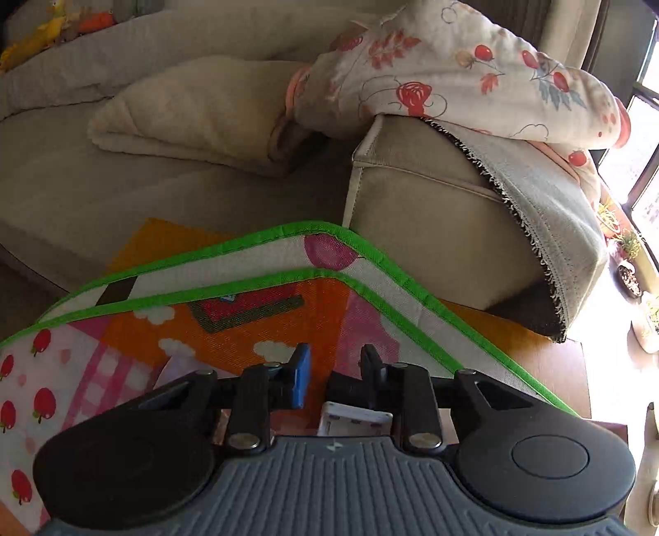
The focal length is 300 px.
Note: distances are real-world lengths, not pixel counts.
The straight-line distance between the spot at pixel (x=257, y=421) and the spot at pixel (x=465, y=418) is 53 millimetres.
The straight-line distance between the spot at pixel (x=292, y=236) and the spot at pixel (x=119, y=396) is 198 millimetres.
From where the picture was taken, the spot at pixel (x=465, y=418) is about 71 millimetres away.
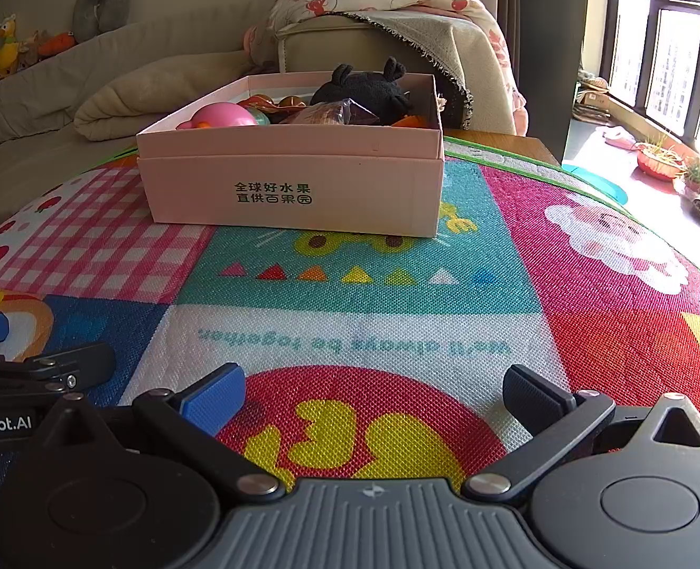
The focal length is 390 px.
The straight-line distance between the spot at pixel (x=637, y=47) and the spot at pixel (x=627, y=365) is 3485 millimetres.
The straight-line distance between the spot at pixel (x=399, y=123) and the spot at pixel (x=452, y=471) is 232 millimetres.
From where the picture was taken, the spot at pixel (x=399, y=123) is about 268 millimetres away.
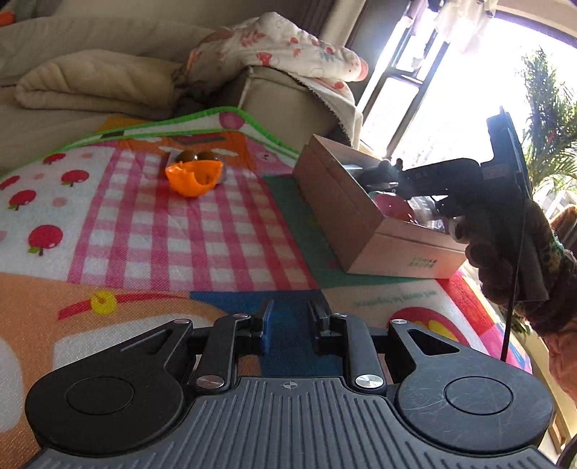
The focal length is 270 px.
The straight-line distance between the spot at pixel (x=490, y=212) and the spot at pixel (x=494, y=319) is 237 millimetres.
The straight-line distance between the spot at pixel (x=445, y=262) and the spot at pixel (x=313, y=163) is 210 millimetres.
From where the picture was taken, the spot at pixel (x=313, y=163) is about 335 millimetres away.
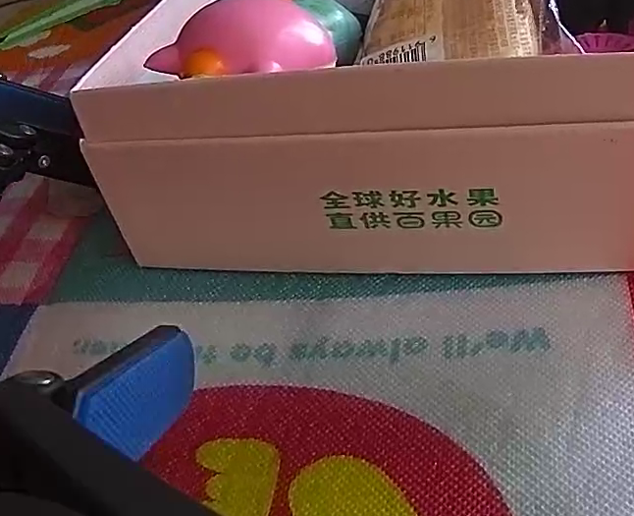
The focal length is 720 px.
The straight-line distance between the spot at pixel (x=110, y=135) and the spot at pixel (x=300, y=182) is 60 millimetres.
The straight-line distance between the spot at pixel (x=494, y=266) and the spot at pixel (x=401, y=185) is 36 millimetres.
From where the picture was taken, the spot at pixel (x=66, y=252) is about 269 millimetres away.
